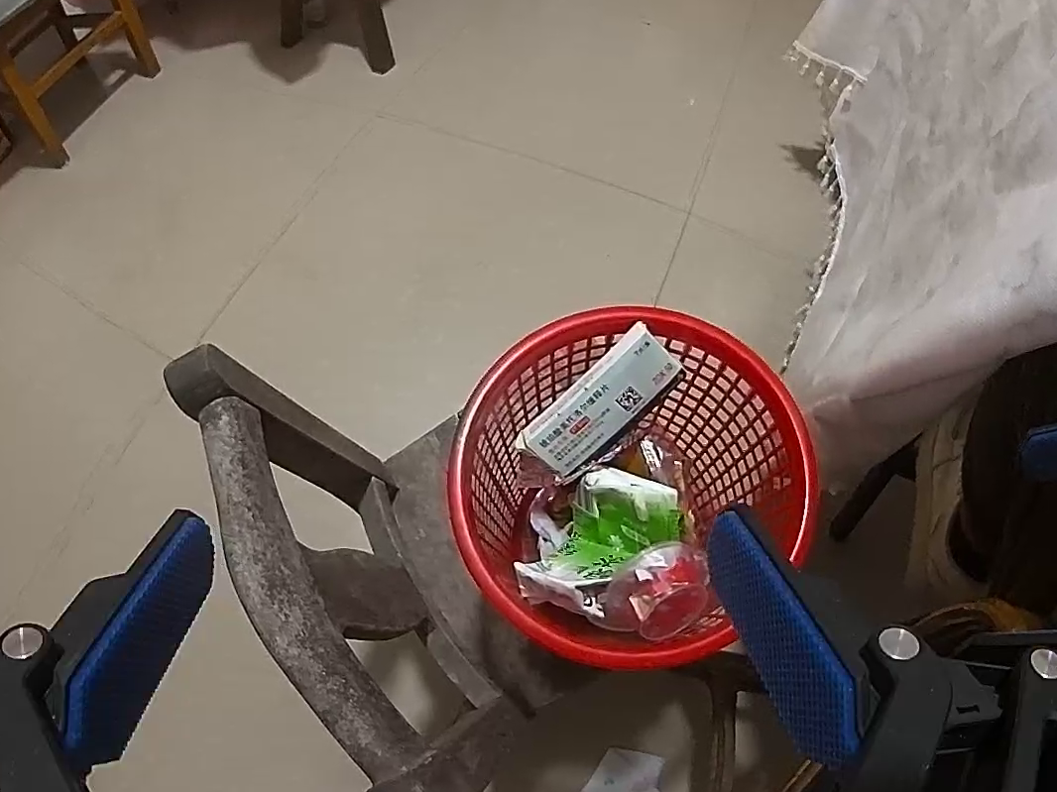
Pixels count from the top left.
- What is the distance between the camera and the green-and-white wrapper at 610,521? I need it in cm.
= 36.5
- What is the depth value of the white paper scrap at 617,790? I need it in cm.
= 54.0
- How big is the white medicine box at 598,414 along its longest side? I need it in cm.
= 10.4
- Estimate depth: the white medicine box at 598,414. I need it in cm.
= 36.4
